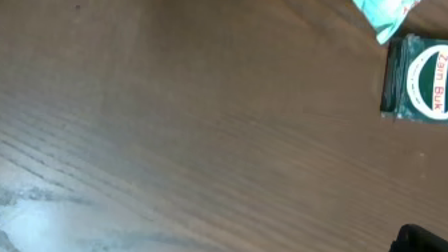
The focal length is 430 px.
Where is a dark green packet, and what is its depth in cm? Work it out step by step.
Location: (434, 64)
Endpoints: (424, 122), (436, 39)
Apparent span = sqrt((436 - 424)**2 + (122 - 39)**2) = 84 px
True span ~ 6.3 cm
Distance = focal length * true span / apparent span = 430 * 6.3 / 84 = 32.2 cm
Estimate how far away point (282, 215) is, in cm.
33.6
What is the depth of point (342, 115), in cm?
33.9
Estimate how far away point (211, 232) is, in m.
0.330
